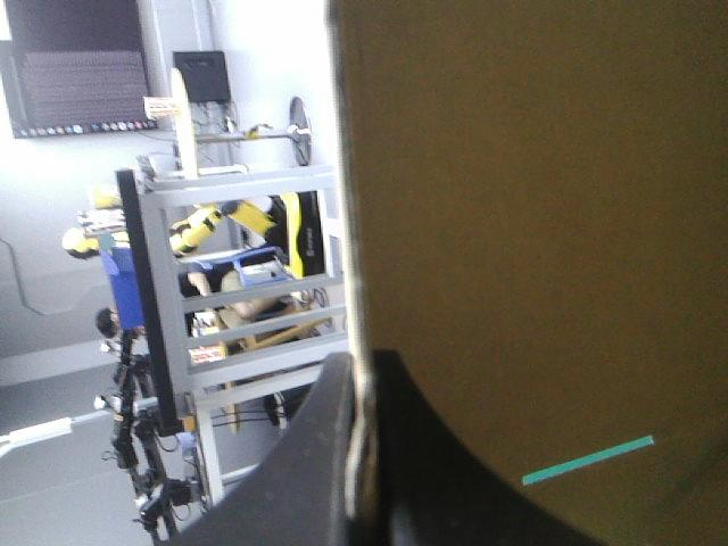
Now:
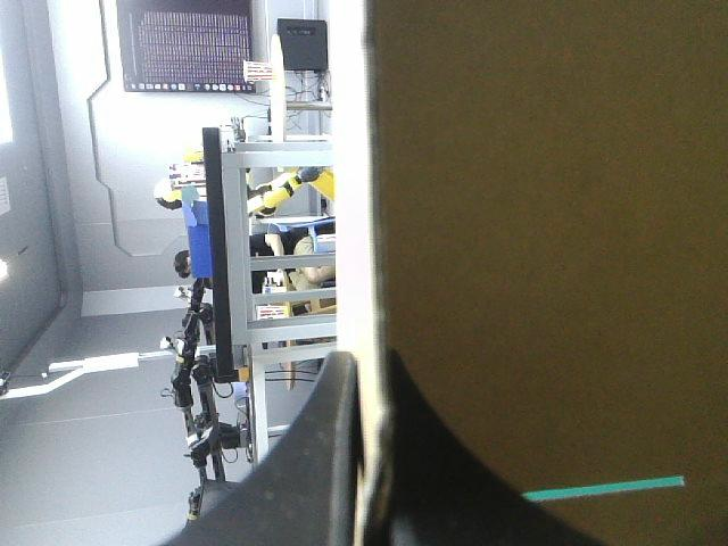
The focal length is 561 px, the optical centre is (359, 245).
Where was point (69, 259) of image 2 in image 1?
out of view
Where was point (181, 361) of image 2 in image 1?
[120, 419]
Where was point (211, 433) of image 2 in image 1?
[161, 491]
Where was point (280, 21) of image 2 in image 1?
[176, 54]
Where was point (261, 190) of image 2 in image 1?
[179, 229]
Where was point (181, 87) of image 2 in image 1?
[77, 129]
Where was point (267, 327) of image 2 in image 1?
[207, 370]
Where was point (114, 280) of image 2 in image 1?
[26, 343]
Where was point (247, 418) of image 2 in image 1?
[196, 469]
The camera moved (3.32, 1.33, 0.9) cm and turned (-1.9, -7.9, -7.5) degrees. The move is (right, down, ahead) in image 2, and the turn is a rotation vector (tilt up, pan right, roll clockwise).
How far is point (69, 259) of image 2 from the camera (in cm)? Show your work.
In image 1: out of view, so can't triangulate
Estimated depth ≈ 520.3 cm
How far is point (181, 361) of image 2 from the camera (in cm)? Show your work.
In image 1: (120, 419)
Lens distortion: small
With the camera's turn undone = (120, 419) rotated by (1.9, 7.9, 7.5) degrees = (190, 365)
Shift in x = 190 − 181 = 9 px, too small to triangulate
Estimated depth ≈ 196.6 cm
